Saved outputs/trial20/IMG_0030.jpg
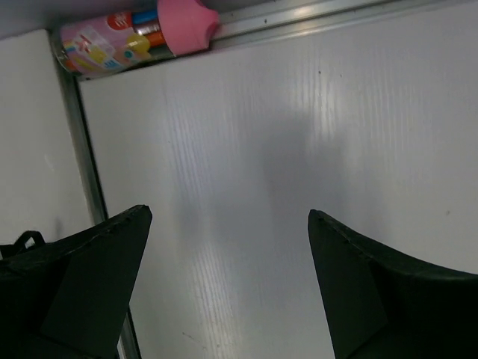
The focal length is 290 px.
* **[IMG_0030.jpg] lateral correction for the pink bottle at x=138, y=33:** 7.3 cm to the left
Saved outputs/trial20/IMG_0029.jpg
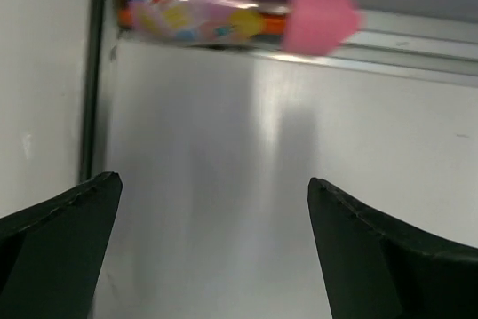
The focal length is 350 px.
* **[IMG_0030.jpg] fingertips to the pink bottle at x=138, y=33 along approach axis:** 14.8 cm
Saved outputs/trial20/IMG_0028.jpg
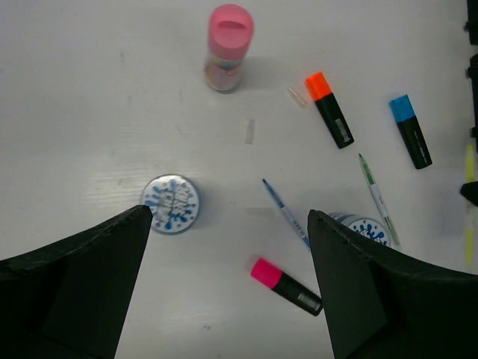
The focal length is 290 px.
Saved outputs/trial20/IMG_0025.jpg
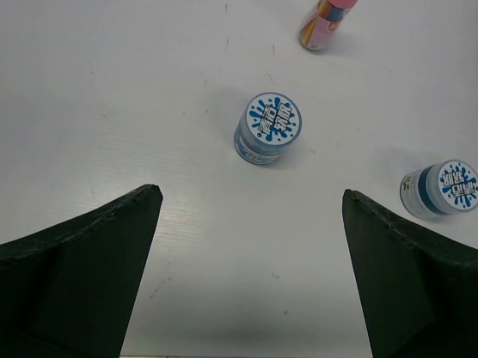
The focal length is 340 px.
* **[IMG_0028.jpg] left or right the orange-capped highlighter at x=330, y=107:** right
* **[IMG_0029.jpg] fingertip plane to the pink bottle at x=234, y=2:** 8.5 cm
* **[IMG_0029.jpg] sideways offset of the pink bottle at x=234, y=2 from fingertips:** 1.0 cm to the right
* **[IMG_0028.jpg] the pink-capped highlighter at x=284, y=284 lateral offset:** 6.3 cm to the right
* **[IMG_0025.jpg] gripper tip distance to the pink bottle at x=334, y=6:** 32.3 cm
